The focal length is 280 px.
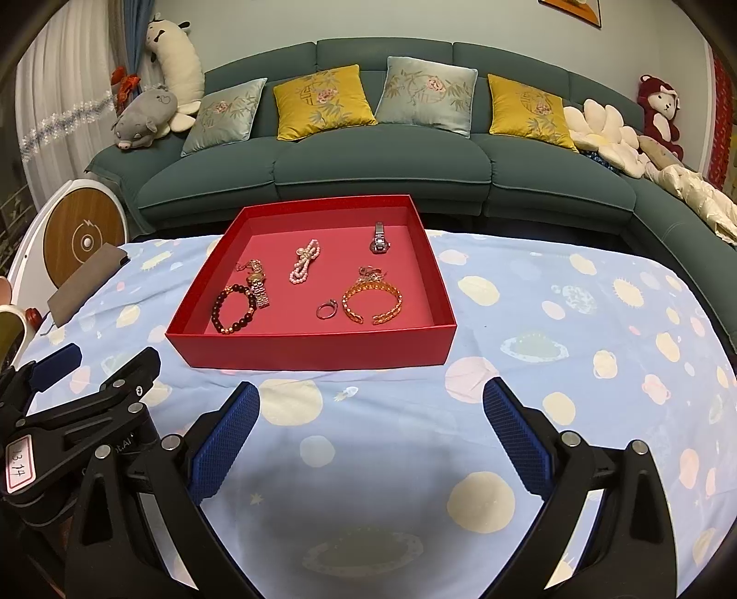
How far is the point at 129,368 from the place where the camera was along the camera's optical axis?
0.10m

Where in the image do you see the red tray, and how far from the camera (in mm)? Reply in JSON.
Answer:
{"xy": [313, 346], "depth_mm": 204}

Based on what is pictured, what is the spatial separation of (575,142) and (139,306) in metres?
1.55

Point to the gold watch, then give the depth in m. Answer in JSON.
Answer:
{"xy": [259, 287], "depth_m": 0.298}

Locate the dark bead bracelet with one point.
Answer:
(234,310)

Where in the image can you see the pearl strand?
[304, 261]

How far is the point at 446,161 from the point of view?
0.78 m

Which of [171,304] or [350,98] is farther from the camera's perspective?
[350,98]

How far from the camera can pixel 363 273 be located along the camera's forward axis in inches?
12.64

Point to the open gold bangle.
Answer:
(372, 303)

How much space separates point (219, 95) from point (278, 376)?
4.994 ft

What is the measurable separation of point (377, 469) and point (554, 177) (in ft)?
3.26

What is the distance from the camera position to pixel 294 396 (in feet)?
0.69

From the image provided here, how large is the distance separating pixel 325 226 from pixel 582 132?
1.41 metres

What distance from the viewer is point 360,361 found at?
8.63 inches

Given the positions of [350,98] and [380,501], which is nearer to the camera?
[380,501]

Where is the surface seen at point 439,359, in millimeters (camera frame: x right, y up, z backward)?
(57, -49, -223)

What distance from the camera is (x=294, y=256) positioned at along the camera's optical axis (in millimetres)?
355

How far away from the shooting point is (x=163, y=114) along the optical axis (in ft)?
2.84

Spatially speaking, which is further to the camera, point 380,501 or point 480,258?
point 480,258

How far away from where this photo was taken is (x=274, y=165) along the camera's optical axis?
83.5 cm

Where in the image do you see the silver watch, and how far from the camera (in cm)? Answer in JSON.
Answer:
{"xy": [379, 240], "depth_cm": 34.5}

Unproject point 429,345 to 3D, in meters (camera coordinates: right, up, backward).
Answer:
(0.045, -0.035, -0.209)
